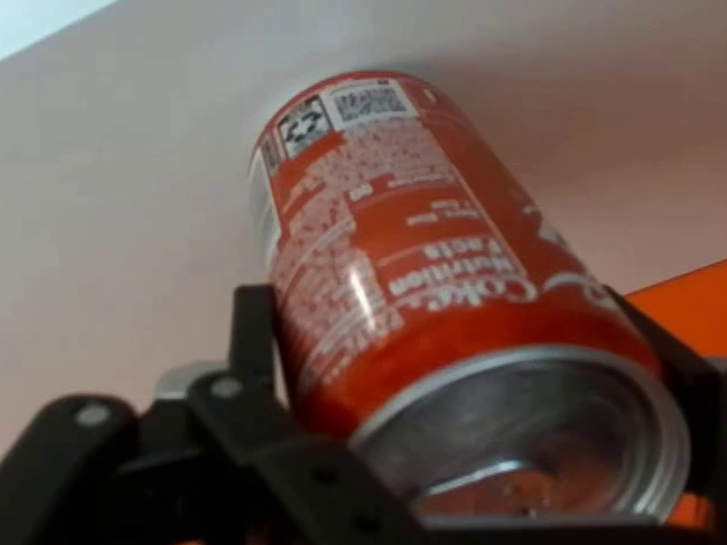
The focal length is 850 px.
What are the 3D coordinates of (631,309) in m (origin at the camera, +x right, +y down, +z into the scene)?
(0.046, 0.006, 0.153)

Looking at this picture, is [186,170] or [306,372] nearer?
[306,372]

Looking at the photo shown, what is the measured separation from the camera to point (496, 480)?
128 millimetres

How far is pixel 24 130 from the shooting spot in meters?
0.183

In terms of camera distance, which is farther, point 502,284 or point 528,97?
point 528,97

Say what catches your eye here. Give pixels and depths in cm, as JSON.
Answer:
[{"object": "can", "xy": [413, 213], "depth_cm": 13.8}]

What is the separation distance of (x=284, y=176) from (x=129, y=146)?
0.048 metres

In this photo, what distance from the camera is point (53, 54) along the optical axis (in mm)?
170

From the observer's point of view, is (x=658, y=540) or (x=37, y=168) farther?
(x=37, y=168)

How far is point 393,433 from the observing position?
0.119 m

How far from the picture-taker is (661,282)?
31.7cm

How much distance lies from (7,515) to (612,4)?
16.7 centimetres

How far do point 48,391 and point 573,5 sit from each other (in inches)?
7.79

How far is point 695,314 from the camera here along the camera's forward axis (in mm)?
308

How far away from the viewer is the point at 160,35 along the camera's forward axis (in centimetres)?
17.2

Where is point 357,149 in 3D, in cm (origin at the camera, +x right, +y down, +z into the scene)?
(-0.1, -2.3, 15.8)

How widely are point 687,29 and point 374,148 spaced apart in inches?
3.82

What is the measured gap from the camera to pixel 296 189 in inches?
6.33
